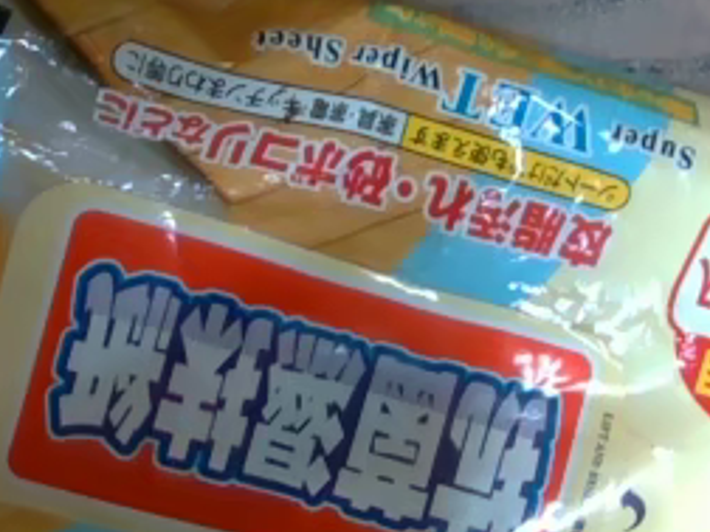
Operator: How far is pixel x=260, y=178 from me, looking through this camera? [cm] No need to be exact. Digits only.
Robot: 13
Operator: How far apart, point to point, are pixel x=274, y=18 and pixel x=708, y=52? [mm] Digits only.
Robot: 77
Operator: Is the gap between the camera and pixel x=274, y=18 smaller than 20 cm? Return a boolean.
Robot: true
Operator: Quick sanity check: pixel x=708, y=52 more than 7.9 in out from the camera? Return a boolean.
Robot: false
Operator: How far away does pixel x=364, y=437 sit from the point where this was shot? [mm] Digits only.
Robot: 142
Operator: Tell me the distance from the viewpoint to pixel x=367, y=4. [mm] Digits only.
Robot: 132
